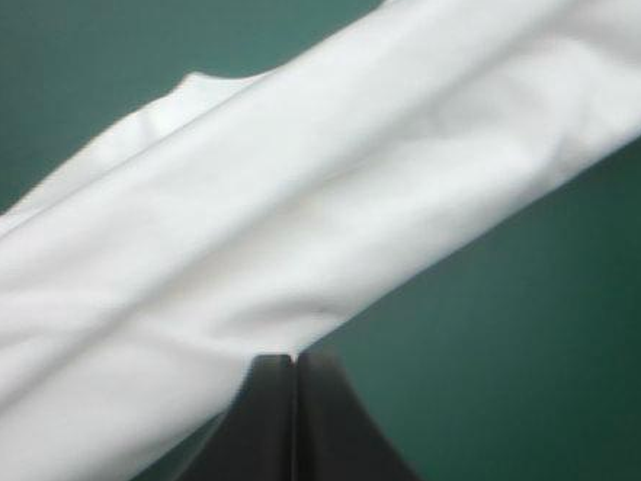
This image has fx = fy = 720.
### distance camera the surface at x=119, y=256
About 25.1 cm.

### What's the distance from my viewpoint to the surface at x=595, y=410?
About 31.0 cm.

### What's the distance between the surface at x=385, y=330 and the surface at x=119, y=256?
About 11.1 cm.

